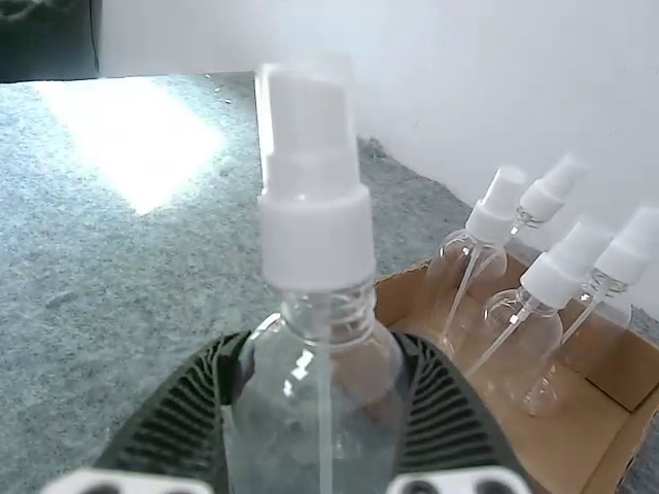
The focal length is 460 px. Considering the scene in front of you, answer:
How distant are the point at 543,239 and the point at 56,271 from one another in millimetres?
430

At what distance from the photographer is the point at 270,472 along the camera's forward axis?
0.111 meters

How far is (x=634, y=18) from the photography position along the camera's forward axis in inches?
14.23

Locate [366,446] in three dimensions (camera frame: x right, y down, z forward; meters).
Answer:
(0.006, 0.047, 0.109)

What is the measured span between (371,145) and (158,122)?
0.814 ft

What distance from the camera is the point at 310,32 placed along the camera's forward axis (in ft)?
2.043

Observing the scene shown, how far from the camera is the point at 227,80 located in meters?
0.586

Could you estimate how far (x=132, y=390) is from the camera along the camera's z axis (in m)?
0.250

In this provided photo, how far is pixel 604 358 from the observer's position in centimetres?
30.8

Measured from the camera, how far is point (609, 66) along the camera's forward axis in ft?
1.266

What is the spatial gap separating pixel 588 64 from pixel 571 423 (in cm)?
29.5

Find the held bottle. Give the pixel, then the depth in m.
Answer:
[314,401], 0.107 m

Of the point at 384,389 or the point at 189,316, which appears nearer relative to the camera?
the point at 384,389

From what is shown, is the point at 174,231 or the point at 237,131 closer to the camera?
the point at 174,231

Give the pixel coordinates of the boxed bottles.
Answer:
[515,298]

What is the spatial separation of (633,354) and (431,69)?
13.73 inches

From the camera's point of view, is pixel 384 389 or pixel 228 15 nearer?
pixel 384 389

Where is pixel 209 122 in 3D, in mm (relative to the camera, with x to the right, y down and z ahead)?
(-138, -134, 496)

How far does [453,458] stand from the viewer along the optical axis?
0.086 meters
